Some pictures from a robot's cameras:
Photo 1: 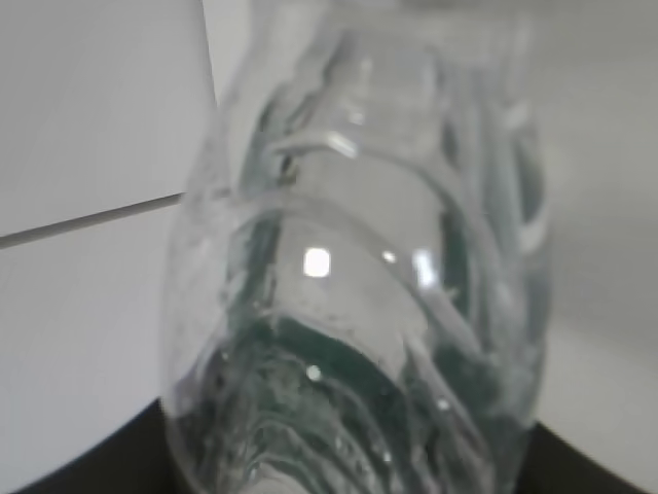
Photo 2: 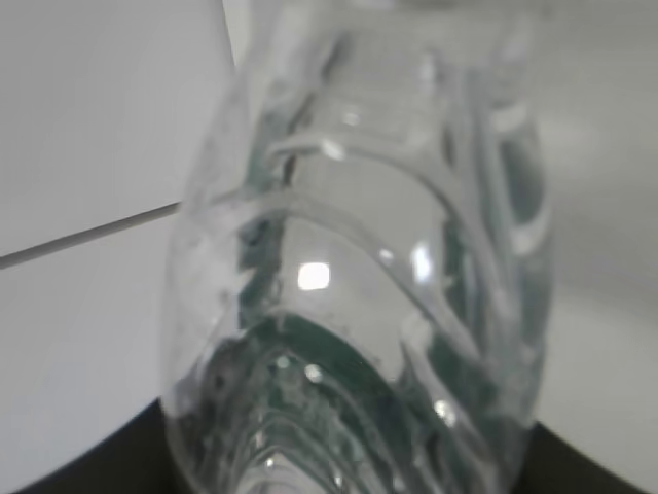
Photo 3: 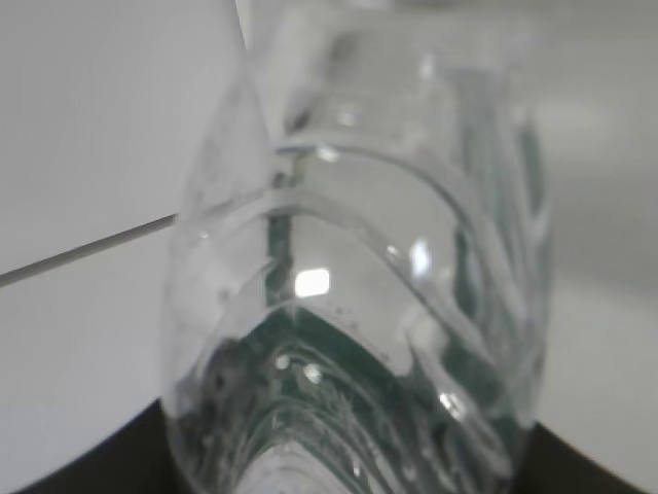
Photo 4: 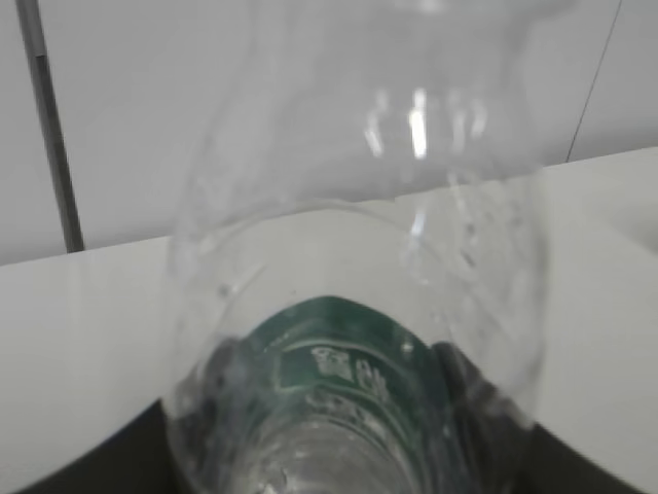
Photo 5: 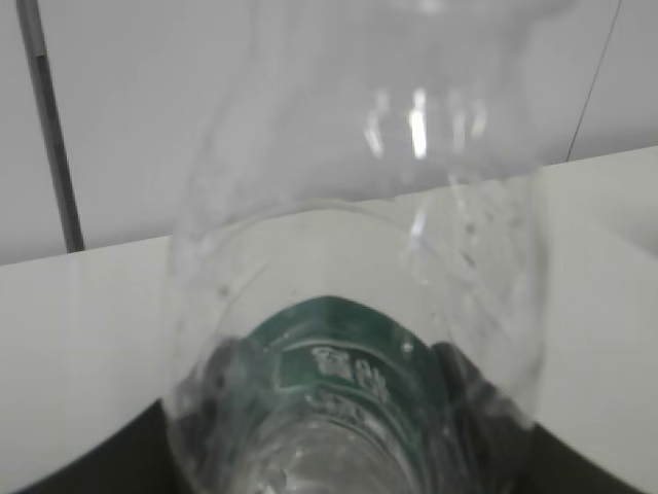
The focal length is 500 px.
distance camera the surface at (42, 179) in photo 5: approx. 247 millimeters
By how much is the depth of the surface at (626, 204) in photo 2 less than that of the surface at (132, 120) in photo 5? 53 millimeters
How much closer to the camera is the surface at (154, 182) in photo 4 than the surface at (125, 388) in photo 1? 140 millimeters
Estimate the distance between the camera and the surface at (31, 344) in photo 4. approx. 204 millimeters
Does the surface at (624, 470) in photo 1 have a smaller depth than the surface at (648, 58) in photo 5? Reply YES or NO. YES
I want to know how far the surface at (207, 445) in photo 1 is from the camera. approx. 90 millimeters
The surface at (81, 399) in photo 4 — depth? approx. 184 millimeters
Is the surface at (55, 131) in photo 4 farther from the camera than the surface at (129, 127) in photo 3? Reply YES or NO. NO
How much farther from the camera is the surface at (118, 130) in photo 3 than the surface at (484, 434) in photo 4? 266 millimeters
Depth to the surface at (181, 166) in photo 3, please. approx. 378 millimeters
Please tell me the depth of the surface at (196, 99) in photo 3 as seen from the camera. approx. 375 millimeters
